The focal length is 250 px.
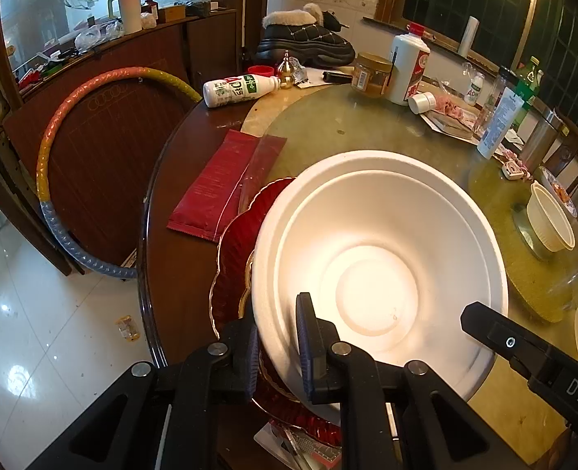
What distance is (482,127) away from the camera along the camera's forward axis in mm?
438

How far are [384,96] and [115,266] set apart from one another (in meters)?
1.04

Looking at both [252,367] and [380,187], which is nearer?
[252,367]

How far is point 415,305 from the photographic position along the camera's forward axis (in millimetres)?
155

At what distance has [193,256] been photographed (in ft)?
0.79

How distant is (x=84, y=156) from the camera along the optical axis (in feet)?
2.25

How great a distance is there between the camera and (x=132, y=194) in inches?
38.34

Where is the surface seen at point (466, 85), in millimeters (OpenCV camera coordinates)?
(662, -548, 633)

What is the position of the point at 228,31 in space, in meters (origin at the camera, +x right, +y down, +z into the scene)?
(-0.331, -1.162, 1.068)

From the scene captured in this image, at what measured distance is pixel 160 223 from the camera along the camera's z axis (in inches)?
10.15

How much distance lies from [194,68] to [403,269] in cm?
135.2

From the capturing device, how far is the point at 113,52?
23.68 inches

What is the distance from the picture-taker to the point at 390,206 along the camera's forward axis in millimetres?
156

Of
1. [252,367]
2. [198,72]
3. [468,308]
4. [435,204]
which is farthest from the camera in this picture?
[198,72]

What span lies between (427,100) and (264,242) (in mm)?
494

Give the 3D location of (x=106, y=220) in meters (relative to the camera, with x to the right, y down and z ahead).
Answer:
(-0.788, -0.064, 0.886)

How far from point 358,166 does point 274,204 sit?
0.190ft

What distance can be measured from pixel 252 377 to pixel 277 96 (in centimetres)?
49.3

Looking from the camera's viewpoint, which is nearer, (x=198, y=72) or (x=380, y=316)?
(x=380, y=316)

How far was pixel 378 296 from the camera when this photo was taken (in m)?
0.15

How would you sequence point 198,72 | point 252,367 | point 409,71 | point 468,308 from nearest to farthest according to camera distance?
point 252,367 < point 468,308 < point 409,71 < point 198,72

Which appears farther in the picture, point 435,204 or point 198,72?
point 198,72
